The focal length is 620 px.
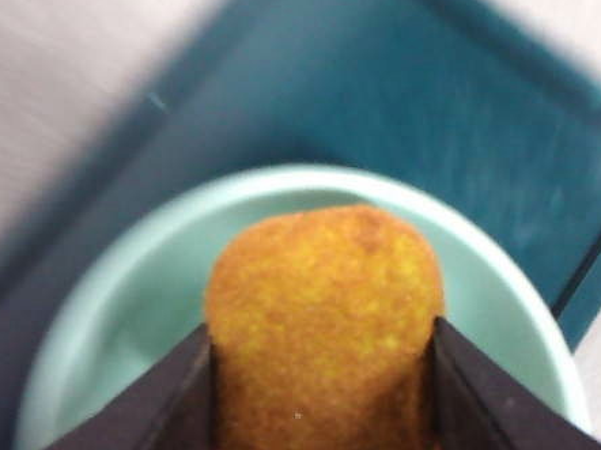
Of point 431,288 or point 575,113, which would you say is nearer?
point 431,288

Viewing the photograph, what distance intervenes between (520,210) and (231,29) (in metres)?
0.124

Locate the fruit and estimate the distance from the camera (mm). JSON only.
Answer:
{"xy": [327, 360], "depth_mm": 100}

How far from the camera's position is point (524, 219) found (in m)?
0.216

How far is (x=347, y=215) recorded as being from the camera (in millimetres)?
115

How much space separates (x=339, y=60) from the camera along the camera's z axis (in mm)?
227

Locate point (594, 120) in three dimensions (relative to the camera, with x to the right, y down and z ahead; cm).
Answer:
(10.9, -3.9, 22.3)

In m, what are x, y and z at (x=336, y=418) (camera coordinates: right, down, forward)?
(0.006, 0.030, 0.099)

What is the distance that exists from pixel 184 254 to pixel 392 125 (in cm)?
9.7

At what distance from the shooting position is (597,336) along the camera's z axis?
8.34 inches

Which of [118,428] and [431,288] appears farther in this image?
[431,288]

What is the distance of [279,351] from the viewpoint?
10.2 centimetres

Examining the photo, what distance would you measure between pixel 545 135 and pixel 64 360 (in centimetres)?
17.5

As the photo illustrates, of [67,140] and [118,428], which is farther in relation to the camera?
[67,140]

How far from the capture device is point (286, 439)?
0.330 feet

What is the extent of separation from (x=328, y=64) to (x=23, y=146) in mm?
112

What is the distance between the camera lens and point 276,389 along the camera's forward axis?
0.101 meters

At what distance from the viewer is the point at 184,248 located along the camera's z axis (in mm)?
161
